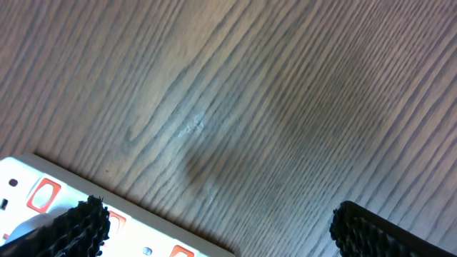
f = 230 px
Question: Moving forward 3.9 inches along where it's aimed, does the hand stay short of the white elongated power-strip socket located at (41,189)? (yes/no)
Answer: No

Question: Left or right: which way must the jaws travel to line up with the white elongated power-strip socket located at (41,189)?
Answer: For the white elongated power-strip socket located at (41,189), it's left.

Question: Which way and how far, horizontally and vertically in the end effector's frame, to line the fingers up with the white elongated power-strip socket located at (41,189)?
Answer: To line the gripper up with the white elongated power-strip socket located at (41,189) in its own frame, it should move 5.3 inches left and 1.5 inches down.

